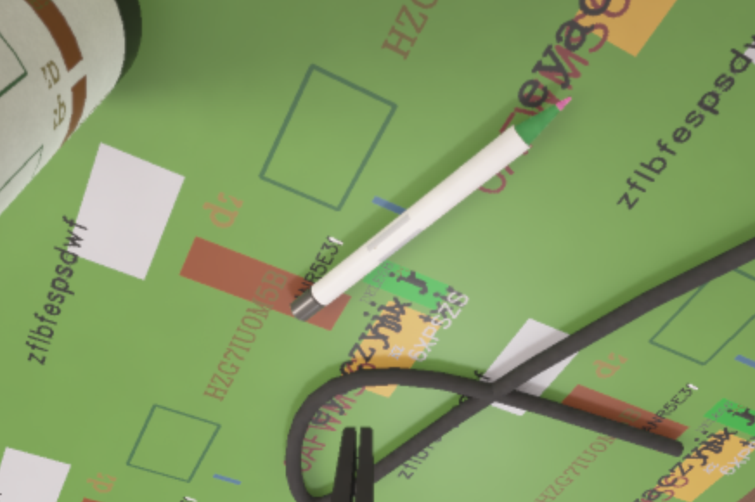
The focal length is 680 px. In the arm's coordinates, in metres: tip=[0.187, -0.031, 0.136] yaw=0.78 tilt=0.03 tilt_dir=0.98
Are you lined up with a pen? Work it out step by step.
Pen: pixel (425, 212)
Where the gripper would land: (367, 236)
Error right in the picture ≈ 0.018 m
Error up in the picture ≈ 0.014 m
Picture right, in the arm's axes = (cos(yaw), sin(yaw)) = (cos(0.78), sin(0.78)) = (0.711, 0.703)
Picture up, in the arm's axes = (-sin(yaw), cos(yaw)) = (-0.703, 0.711)
Move = error right × picture right + error up × picture up = 0.018 × (0.711, 0.703) + 0.014 × (-0.703, 0.711) = (0.003, 0.023) m
New position = tip + move = (0.187, -0.031) + (0.003, 0.023) = (0.190, -0.008) m
Distance to move = √(0.003² + 0.023²) = 0.023 m
Lined up (within 0.02 m)? 0.023 ≥ 0.02, so no
